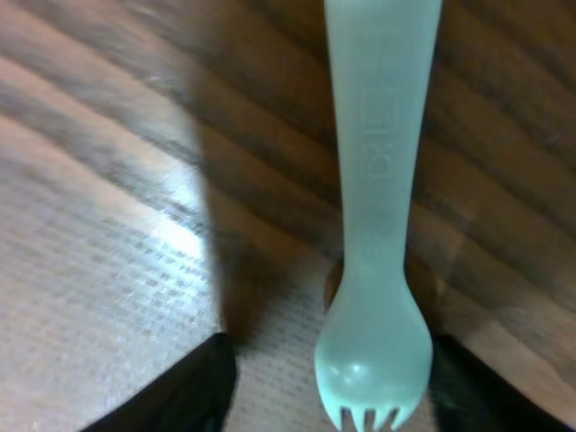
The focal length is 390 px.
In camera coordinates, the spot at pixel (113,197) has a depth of 3.3 inches.
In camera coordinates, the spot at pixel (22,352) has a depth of 4.2 inches.
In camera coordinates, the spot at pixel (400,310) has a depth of 3.1 inches.
